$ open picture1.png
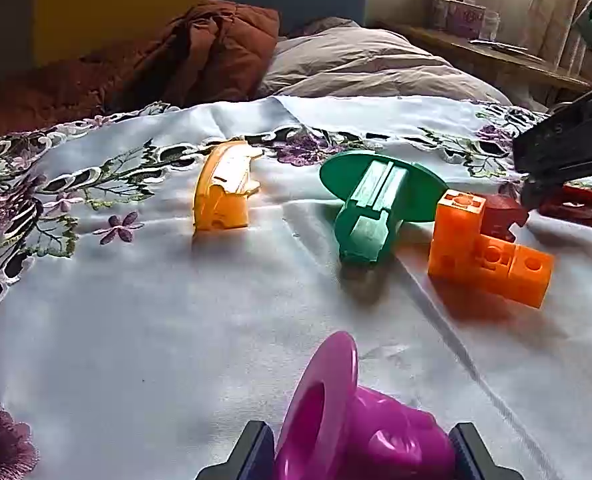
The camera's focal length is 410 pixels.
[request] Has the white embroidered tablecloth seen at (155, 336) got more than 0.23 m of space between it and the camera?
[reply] No
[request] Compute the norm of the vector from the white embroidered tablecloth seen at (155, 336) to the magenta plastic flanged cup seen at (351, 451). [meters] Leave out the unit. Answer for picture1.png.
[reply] 0.095
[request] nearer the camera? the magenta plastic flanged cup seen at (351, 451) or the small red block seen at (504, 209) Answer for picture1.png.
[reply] magenta plastic flanged cup
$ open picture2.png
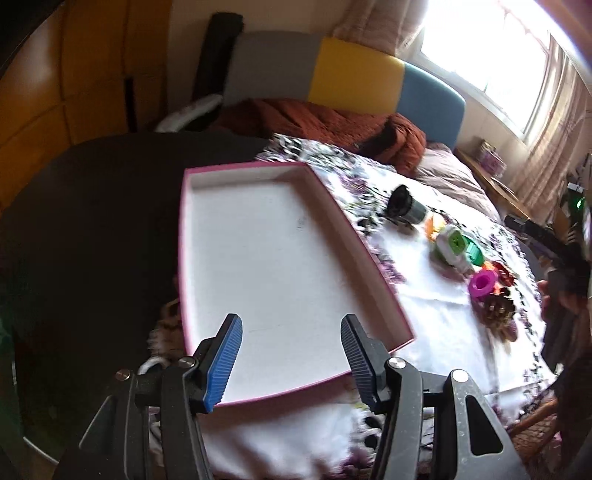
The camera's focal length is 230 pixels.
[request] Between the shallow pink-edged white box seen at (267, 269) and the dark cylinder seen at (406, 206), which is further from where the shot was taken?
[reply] dark cylinder
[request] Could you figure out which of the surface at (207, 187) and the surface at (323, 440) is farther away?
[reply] surface at (207, 187)
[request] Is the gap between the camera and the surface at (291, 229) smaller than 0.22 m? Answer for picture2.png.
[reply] No
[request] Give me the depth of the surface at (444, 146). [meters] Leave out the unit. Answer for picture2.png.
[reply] 0.781
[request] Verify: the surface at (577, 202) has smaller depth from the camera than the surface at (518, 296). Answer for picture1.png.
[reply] No
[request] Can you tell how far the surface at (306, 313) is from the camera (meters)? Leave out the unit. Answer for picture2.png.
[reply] 0.210
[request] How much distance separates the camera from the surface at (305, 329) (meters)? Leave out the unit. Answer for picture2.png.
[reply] 0.200
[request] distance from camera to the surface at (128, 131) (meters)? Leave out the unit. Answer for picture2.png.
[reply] 0.806
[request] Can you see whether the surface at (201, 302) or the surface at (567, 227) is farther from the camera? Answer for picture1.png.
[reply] surface at (567, 227)
